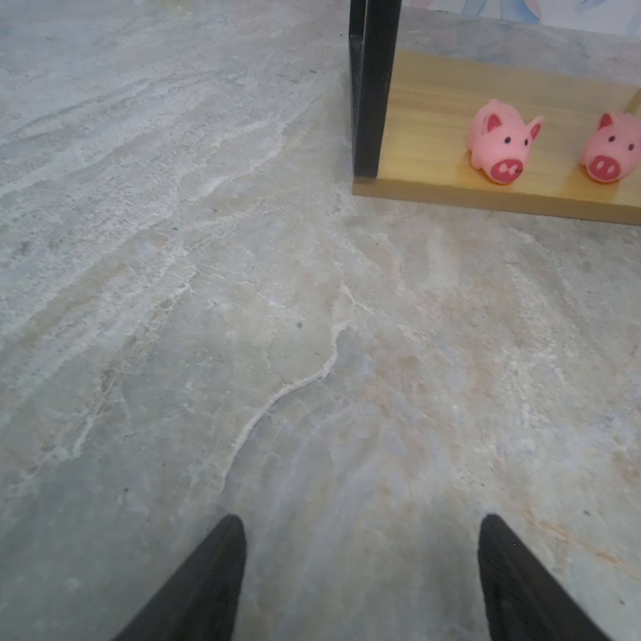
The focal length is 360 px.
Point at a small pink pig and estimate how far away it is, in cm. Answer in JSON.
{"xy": [500, 139], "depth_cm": 19.2}
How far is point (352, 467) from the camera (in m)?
0.12
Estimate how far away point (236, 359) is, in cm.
13.4
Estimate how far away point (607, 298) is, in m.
0.18
